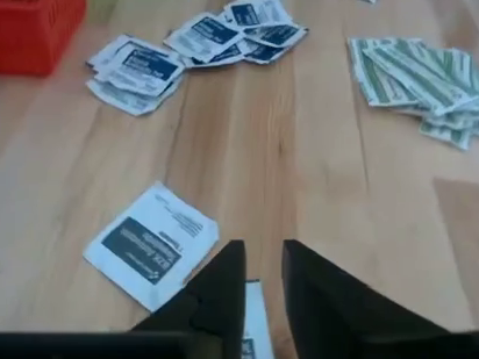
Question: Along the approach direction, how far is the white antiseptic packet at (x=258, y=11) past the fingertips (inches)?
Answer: 10.4

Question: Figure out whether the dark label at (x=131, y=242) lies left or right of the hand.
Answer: left

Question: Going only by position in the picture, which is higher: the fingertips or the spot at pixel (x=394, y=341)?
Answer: the fingertips

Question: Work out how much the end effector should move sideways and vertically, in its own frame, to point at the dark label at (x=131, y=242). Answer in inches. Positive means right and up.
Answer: -2.4, -1.4

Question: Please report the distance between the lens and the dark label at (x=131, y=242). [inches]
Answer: 7.7

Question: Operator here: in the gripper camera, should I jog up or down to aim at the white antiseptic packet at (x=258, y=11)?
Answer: up

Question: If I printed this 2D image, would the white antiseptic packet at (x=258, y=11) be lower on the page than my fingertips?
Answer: no

